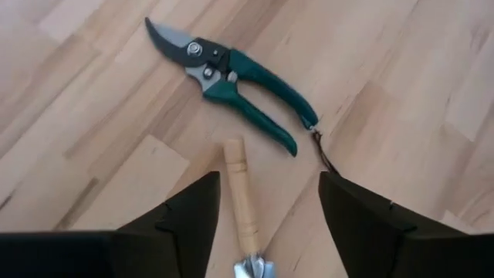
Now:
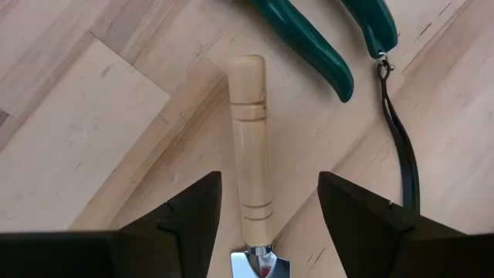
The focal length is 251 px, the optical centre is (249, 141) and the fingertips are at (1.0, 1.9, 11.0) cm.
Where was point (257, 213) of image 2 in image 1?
[248, 229]
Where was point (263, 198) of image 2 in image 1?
[251, 216]
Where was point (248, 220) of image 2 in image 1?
[243, 237]
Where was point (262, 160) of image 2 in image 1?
[247, 194]
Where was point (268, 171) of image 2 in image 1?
[252, 201]
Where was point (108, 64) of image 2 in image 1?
[155, 146]
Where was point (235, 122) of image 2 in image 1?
[230, 173]
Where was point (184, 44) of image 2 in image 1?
[197, 132]
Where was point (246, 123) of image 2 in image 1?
[236, 173]
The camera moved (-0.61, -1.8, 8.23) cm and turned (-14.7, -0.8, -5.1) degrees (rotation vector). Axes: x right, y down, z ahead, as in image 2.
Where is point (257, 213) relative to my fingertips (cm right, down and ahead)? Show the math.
In image 1: (248, 229)
Lens distortion: small
Corrected for the turn = (248, 229) rotated by (14.7, 0.8, 5.1) degrees = (247, 161)
Shift in y = 161 − 213 = -52 px
Pixels from centre = 161 − 141 = 20 px
Depth = (focal length × move down − pixels from centre × move ahead) ÷ shift = (251 × (-1.8) − 20 × 8.23) ÷ (-52) = (-451.8 − 164.6) ÷ (-52) = -616.4 ÷ (-52) = 11.9 cm
Right of the camera = (x − centre x) × depth ÷ focal length = (257 − 249) × 11.9 ÷ 251 = 0.4 cm
Down from the camera = (y − centre y) × depth ÷ focal length = (213 − 141) × 11.9 ÷ 251 = 3.4 cm
Offset = (right, down, depth) − fingertips = (0.4, 3.4, 11.9) − (1.0, 1.9, 11.0) = (-0.6, 1.5, 0.9) cm
If I closed now, would that point be between the fingertips? maybe
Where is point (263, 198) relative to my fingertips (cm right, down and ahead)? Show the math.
In image 1: (251, 216)
Lens distortion: small
Corrected for the turn = (251, 216) rotated by (14.7, 0.8, 5.1) degrees = (251, 150)
Shift in y = 150 − 198 = -48 px
Pixels from centre = 150 − 141 = 9 px
Depth = (focal length × move down − pixels from centre × move ahead) ÷ shift = (251 × (-1.8) − 9 × 8.23) ÷ (-48) = (-451.8 − 74.07) ÷ (-48) = -525.87 ÷ (-48) = 11.0 cm
Right of the camera = (x − centre x) × depth ÷ focal length = (263 − 249) × 11.0 ÷ 251 = 0.6 cm
Down from the camera = (y − centre y) × depth ÷ focal length = (198 − 141) × 11.0 ÷ 251 = 2.5 cm
Offset = (right, down, depth) − fingertips = (0.6, 2.5, 11.0) − (1.0, 1.9, 11.0) = (-0.4, 0.6, 0.0) cm
If I closed now, would that point be between the fingertips? yes
